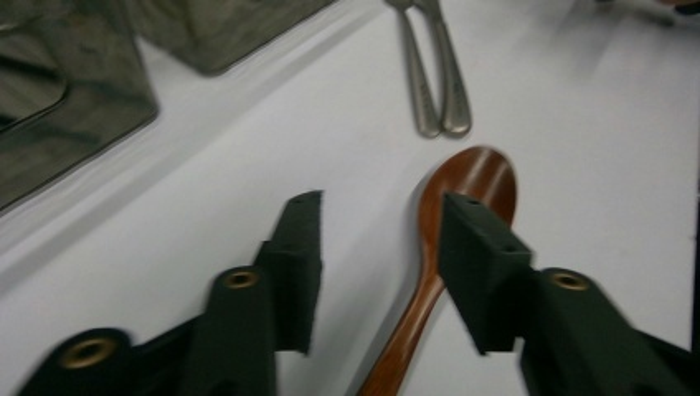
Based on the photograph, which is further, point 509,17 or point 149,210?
point 509,17

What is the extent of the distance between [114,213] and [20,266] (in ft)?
0.116

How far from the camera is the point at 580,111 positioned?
234mm

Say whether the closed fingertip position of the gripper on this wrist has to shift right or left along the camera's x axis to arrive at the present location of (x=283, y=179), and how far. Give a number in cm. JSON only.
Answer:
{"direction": "left", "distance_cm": 4.2}

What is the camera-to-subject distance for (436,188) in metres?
0.172

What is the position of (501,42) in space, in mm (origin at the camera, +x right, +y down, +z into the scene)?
(112, -117, 266)

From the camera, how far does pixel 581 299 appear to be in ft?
0.206

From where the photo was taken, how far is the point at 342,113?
20.2 centimetres

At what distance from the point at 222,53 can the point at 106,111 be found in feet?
0.226

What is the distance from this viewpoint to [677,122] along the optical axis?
24.1 cm

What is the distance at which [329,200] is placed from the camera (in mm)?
169

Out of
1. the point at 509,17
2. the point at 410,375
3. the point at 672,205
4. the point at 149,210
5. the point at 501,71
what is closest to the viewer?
the point at 410,375

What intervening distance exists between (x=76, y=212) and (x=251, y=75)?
0.114 metres

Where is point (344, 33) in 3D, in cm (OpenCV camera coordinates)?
(-0.4, -11.2, 24.4)

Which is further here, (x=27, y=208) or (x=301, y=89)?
(x=301, y=89)

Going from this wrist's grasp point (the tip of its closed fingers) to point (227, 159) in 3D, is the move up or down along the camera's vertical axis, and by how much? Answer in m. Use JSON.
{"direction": "up", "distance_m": 0.026}

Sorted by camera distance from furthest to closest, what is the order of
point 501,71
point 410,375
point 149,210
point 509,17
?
point 509,17 > point 501,71 > point 149,210 > point 410,375

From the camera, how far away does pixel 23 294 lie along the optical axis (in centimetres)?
12.9

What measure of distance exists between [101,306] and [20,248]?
0.042 meters

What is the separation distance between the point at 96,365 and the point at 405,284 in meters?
0.117

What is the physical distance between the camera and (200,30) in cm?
18.1

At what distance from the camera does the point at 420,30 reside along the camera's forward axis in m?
0.258

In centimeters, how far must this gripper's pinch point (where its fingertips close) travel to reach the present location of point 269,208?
6.7

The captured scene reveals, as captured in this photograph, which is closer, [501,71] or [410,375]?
[410,375]

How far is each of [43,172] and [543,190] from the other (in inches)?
9.28

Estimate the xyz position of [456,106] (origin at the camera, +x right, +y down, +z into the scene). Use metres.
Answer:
(0.062, -0.054, 0.210)

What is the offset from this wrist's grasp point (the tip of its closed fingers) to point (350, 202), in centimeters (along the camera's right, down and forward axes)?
(-0.9, -0.6, 5.7)
